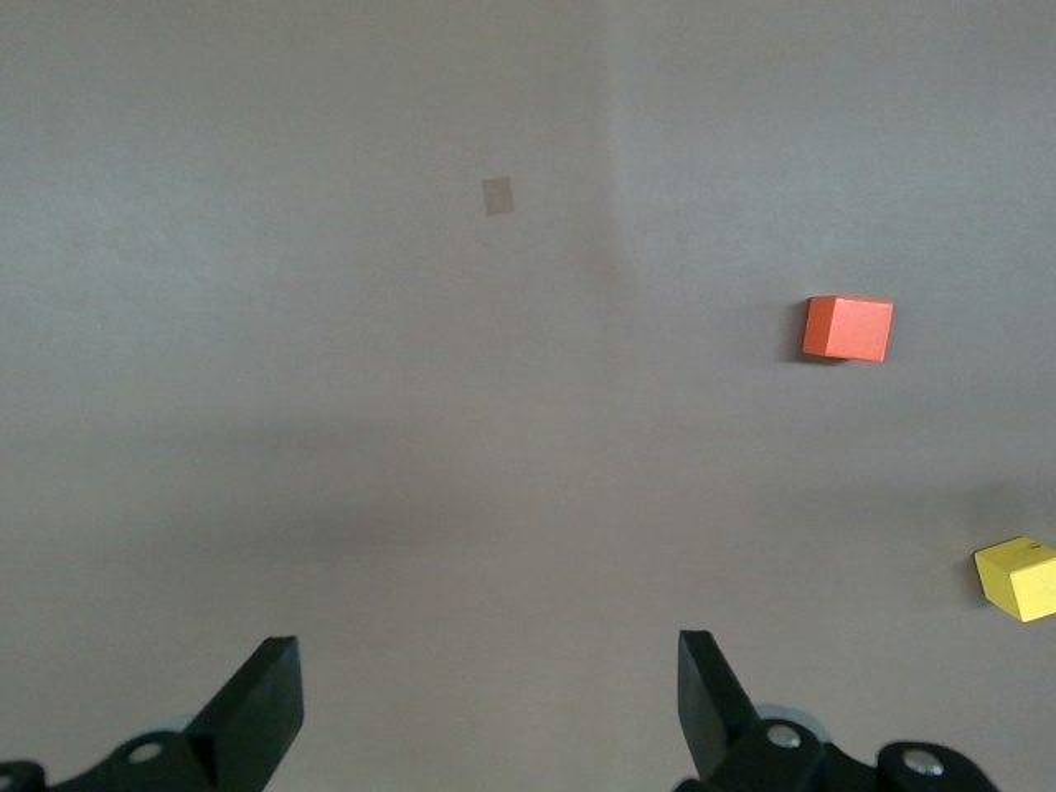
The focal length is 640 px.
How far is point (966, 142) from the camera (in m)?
0.532
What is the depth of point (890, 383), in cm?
56.3
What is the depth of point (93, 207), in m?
0.541
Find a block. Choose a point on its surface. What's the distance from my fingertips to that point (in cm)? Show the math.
Where the fingertips would meet: at (493, 645), depth ≈ 16.4 cm
Block: at (848, 325), depth ≈ 50.8 cm
Forward = object depth - fingertip depth = 50.8 - 16.4 = 34.4 cm
Right of the fingertips ≈ 26.2 cm
Down from the fingertips ≈ -12.4 cm
Distance = √(forward² + right² + down²) = √(34.4² + 26.2² + (-12.4)²) = 45.0 cm
